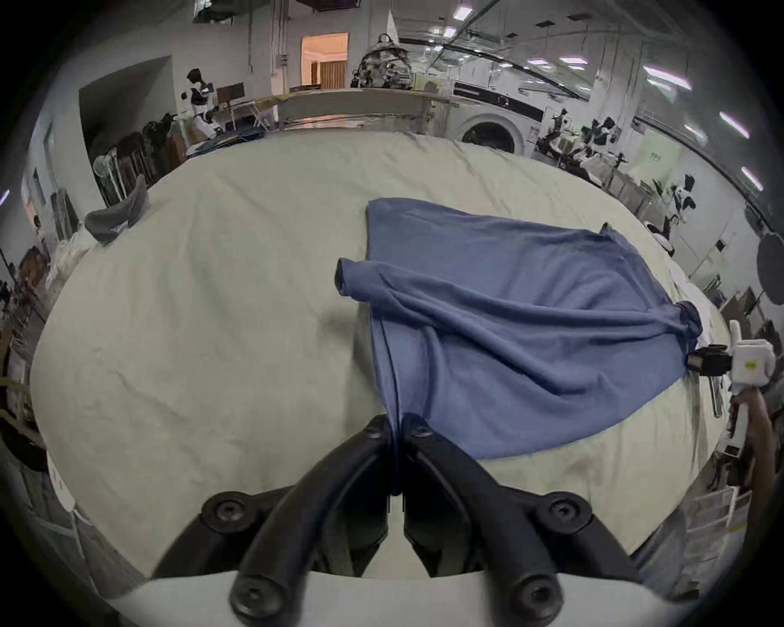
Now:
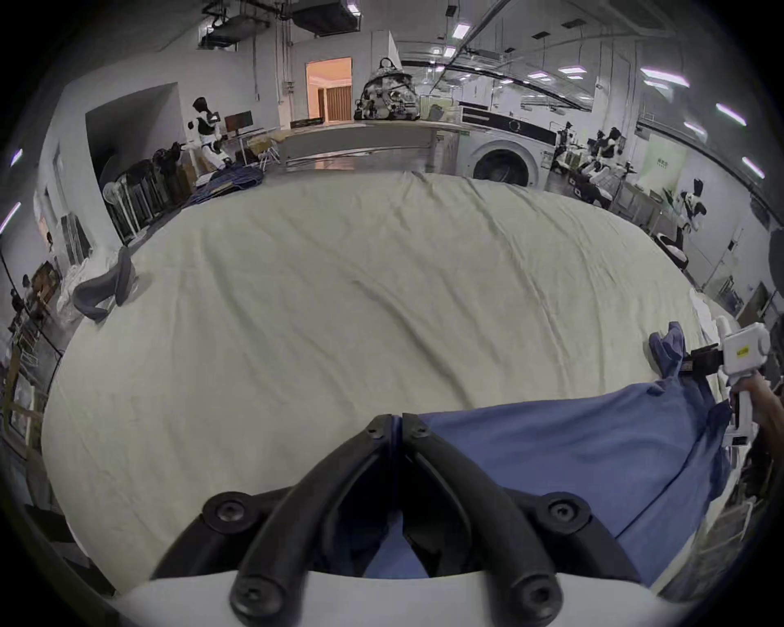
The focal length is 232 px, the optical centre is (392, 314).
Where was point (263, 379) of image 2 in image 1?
[275, 239]
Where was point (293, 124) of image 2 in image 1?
[292, 89]
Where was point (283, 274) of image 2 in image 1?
[292, 184]
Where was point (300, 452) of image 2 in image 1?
[303, 279]
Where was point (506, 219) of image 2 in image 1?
[483, 166]
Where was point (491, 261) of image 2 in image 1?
[465, 186]
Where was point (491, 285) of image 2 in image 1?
[463, 198]
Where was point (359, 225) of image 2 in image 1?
[356, 160]
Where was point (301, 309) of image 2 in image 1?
[308, 201]
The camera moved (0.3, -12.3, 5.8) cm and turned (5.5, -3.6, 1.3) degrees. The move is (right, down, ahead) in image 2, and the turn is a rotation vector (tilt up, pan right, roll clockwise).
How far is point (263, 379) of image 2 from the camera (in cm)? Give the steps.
Match in image 1: (275, 239)
Lens distortion: too large to triangulate
Depth ≈ 19.7 cm
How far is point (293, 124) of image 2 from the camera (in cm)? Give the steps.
Match in image 1: (292, 89)
Lens distortion: too large to triangulate
Depth ≈ 80.6 cm
